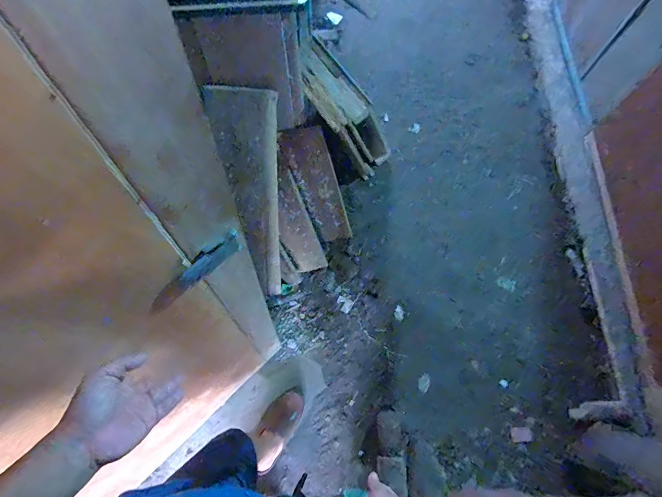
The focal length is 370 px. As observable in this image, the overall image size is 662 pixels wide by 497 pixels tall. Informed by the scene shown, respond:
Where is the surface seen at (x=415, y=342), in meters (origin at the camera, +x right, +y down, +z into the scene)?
(0.297, 0.331, 1.309)

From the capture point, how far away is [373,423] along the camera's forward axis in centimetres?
124.4

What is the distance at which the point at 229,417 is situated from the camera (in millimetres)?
1243

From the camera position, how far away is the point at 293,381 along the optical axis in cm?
132.4

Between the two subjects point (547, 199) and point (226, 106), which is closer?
point (226, 106)

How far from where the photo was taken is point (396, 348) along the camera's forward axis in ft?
4.344

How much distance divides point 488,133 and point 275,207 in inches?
42.31

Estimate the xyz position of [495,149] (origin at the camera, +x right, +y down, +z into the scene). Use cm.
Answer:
(71.8, -43.5, 166.7)

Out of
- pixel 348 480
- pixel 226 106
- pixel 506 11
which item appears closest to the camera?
pixel 226 106

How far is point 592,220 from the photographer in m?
1.516

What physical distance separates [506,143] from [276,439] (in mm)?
1533

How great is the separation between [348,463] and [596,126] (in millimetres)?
1632

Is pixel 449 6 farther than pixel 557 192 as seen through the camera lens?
Yes

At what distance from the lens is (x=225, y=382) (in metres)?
1.079

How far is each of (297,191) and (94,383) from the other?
3.286ft

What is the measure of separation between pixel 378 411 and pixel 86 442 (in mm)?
1051

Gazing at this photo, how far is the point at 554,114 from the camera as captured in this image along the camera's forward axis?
1804 mm

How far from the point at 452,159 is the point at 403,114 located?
31.6 cm

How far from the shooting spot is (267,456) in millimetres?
1153

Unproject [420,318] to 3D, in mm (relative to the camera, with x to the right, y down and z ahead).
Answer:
(314, 251, 1322)

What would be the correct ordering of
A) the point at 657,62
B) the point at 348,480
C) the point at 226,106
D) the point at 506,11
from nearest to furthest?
the point at 226,106 → the point at 348,480 → the point at 657,62 → the point at 506,11

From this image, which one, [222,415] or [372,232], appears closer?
[222,415]

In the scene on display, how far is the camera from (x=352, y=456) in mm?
1212
